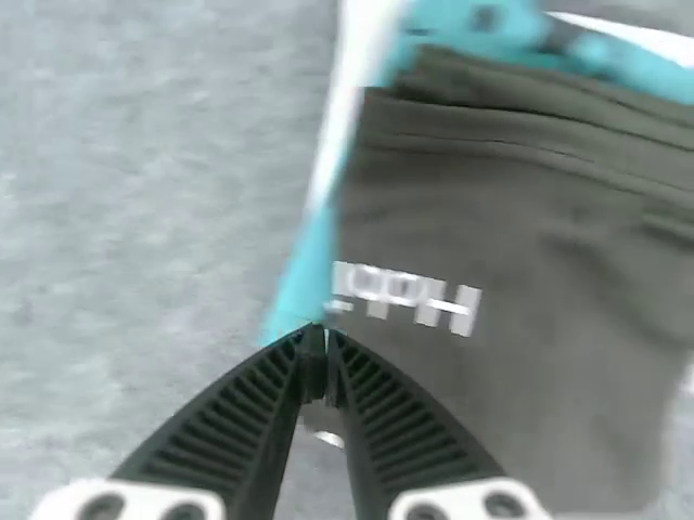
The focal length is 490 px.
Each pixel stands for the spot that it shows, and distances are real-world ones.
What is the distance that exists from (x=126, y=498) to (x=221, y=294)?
0.537 feet

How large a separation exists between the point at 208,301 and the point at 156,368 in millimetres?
42

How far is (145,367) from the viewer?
236 mm

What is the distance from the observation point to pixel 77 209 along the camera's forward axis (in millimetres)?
225

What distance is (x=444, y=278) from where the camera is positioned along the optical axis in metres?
0.183

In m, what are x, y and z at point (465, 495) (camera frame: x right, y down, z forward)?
(0.016, 0.035, 0.074)

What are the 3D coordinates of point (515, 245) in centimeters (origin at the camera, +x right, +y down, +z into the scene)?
(5.9, -0.6, 18.1)

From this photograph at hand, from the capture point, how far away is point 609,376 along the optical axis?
0.579 feet

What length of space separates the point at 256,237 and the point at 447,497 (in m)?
0.171

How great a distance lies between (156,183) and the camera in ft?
0.732

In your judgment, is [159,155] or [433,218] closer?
[433,218]

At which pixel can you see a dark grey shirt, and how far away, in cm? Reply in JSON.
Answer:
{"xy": [509, 217], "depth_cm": 18.0}

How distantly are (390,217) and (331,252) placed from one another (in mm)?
28

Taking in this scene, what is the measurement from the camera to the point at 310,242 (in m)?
0.199

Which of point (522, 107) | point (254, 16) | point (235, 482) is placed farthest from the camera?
point (254, 16)

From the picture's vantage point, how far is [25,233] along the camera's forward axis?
22.6 centimetres

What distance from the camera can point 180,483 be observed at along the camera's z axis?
78 millimetres

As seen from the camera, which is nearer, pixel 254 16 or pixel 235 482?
pixel 235 482
